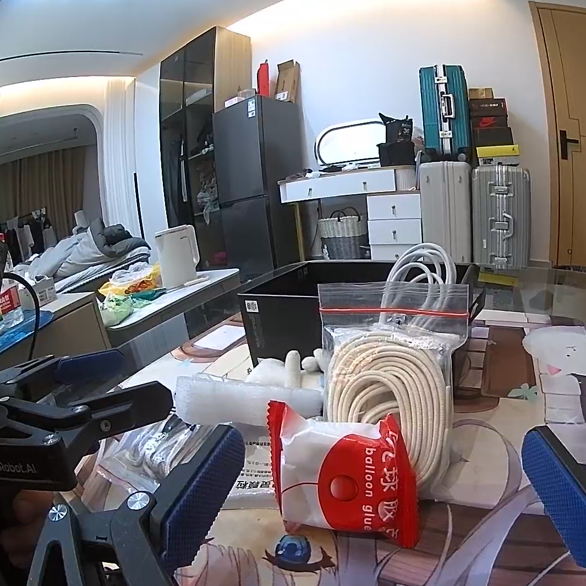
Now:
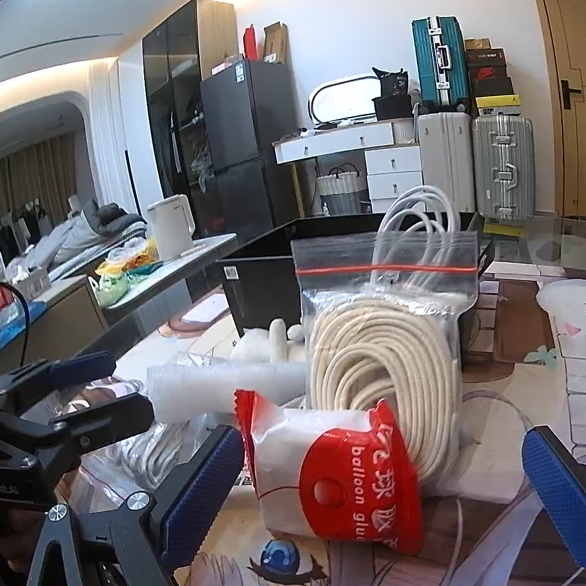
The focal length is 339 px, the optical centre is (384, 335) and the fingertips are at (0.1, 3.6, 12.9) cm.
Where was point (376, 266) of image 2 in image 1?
[385, 309]
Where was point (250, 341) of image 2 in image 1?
[265, 369]
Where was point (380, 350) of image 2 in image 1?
[388, 376]
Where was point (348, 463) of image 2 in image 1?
[361, 462]
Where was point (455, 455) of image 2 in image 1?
[446, 469]
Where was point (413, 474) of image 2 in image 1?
[413, 475]
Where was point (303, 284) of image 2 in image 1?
[325, 320]
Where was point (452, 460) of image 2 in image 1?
[443, 471]
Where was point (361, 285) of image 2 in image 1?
[373, 324]
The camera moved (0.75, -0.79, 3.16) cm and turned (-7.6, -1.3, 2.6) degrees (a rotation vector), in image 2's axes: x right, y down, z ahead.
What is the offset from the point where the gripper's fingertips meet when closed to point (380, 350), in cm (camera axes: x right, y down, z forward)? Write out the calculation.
Match in image 1: (388, 376)
Lens distortion: small
Without the rotation = (388, 376) rotated by (7.6, 1.3, -2.6) degrees = (396, 330)
Parallax in y = 330 - 350 = -20 px
Pixels from centre = 330 - 335 = -5 px
Depth = (focal length × move down - pixels from centre × move ahead) / parallax = (339 × (-0.79) - (-5) × 3.16) / (-20) = (-267.81 - (-15.8)) / (-20) = -252.01 / (-20) = 12.6 cm
Right of the camera = (x - centre x) × depth / focal length = (380 - 384) × 12.6 / 339 = -0.1 cm
Down from the camera = (y - centre y) × depth / focal length = (350 - 335) × 12.6 / 339 = 0.6 cm
Offset = (right, down, depth) - fingertips = (-0.1, 0.6, 12.6) - (0.1, 3.6, 12.9) = (-0.2, -3.0, -0.3) cm
Between the fingers? no
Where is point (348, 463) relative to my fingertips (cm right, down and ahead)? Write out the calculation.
Match in image 1: (361, 462)
Lens distortion: small
Without the rotation = (361, 462) rotated by (7.6, 1.3, -2.6) degrees = (374, 413)
Parallax in y = 413 - 463 = -50 px
Pixels from centre = 413 - 335 = 78 px
Depth = (focal length × move down - pixels from centre × move ahead) / parallax = (339 × (-0.79) - 78 × 3.16) / (-50) = (-267.81 - 246.48) / (-50) = -514.29 / (-50) = 10.3 cm
Right of the camera ≈ -1.1 cm
Down from the camera ≈ 4.1 cm
Offset = (right, down, depth) - fingertips = (-1.1, 4.1, 10.3) - (0.1, 3.6, 12.9) = (-1.2, 0.5, -2.6) cm
Between the fingers? maybe
